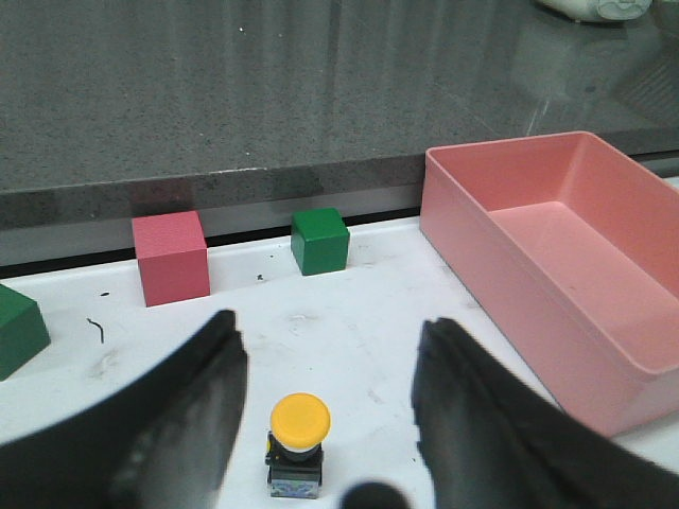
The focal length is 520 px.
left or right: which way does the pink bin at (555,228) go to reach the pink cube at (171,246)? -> Left
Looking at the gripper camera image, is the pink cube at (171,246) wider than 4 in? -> No
